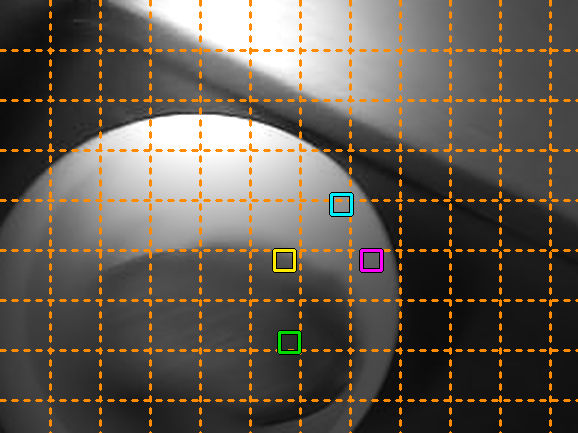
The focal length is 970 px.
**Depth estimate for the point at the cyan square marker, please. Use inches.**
I'd say 11.2 inches.

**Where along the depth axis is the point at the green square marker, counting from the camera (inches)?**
11.3 inches or so.

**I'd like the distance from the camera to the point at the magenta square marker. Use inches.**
About 11.1 inches.

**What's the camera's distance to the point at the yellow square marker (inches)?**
It's about 12.4 inches away.

